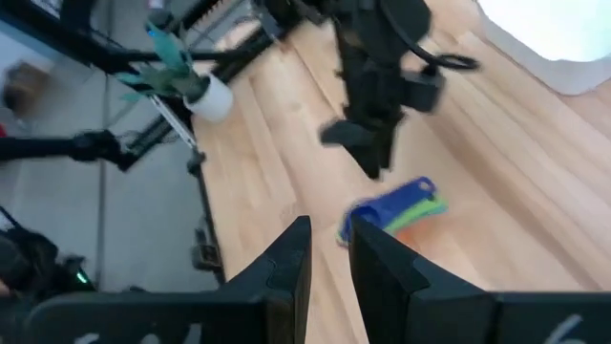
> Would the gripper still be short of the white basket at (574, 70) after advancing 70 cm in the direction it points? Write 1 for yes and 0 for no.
0
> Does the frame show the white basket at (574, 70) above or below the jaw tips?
Above
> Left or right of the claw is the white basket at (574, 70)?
Right
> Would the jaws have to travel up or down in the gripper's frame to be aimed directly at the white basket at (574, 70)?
Up
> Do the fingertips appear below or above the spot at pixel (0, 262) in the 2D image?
Above
